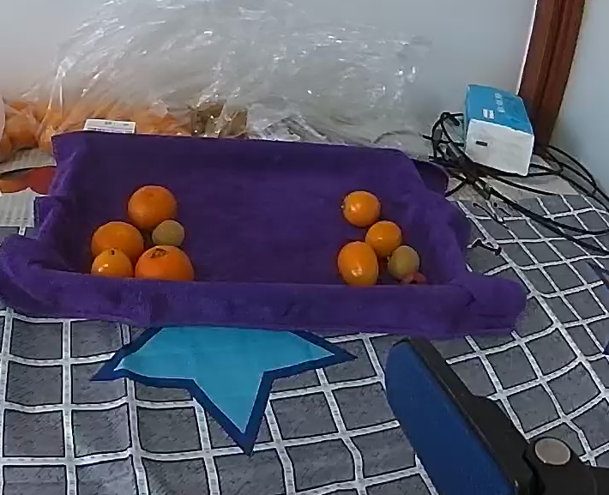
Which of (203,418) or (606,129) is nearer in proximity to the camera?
(203,418)

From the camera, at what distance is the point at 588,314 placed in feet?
1.43

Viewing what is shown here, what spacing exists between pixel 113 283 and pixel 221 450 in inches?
5.25

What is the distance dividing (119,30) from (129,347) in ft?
1.13

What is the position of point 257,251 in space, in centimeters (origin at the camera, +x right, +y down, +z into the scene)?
(-3.8, 0.4, 43.5)

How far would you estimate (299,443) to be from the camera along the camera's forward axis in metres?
0.31

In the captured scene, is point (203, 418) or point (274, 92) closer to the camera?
point (203, 418)

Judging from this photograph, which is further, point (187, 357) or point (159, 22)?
point (159, 22)

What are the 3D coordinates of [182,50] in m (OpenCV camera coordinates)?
(-0.129, -0.217, 0.542)

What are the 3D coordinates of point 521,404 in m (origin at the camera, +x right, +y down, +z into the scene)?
(0.165, 0.115, 0.355)

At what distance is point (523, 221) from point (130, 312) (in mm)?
420

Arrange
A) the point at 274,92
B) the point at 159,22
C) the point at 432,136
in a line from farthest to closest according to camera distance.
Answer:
the point at 432,136, the point at 274,92, the point at 159,22

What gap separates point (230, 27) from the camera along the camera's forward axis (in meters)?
0.55

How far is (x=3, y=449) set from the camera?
10.03 inches

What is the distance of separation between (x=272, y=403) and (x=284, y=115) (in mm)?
323

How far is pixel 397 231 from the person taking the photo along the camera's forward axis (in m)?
0.45

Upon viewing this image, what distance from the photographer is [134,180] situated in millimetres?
473

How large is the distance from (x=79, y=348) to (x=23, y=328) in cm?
4.5

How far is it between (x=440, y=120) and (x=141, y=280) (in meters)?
0.49

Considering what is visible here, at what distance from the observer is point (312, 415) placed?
32.6 centimetres

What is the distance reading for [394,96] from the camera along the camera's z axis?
61.6cm

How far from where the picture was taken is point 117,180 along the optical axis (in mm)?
465

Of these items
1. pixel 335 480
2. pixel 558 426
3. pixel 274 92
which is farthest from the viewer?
pixel 274 92
